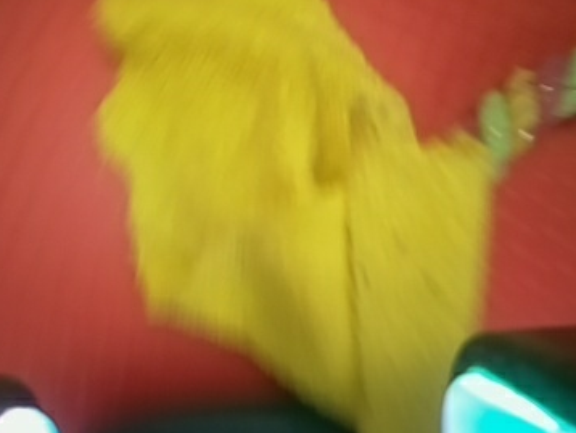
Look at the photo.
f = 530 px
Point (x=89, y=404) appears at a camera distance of one hundred twenty-eight millimetres.
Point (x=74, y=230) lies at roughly one hundred thirty-one millimetres from the camera.
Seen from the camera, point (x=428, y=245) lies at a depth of one hundred twenty-six millimetres.
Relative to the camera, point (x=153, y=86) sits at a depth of one hundred thirty-three millimetres.
